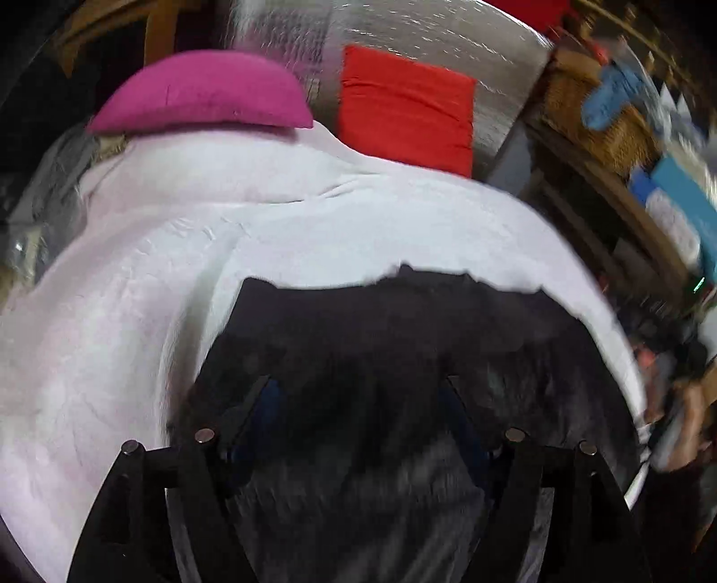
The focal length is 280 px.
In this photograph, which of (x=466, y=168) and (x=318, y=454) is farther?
(x=466, y=168)

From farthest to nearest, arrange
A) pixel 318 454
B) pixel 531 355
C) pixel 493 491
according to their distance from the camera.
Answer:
pixel 531 355 > pixel 318 454 > pixel 493 491

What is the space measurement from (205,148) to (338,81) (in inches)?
20.39

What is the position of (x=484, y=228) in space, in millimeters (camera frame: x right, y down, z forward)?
(242, -150, 465)

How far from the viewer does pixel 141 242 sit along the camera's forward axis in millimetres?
277

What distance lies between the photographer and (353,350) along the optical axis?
0.200m

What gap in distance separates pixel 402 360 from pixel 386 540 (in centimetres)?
12.9

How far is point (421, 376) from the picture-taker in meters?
0.190

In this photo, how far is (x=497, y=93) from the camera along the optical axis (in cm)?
60.1

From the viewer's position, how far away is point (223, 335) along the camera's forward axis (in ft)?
0.672

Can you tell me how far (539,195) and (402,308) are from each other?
3.462 feet

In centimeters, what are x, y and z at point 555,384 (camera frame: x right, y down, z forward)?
(19.8, 7.7, 21.2)

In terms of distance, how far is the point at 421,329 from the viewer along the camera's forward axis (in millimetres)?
228

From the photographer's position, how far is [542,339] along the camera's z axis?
0.824 feet

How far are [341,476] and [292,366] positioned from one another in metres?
0.083

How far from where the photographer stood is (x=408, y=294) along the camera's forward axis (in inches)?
10.53

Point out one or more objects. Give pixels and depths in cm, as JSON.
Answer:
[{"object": "magenta pillow", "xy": [201, 94], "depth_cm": 26.3}, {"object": "red cushion", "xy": [403, 111], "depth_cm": 56.4}, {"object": "dark grey-black jacket", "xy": [395, 332], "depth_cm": 22.2}]

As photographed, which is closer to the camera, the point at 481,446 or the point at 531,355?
the point at 481,446
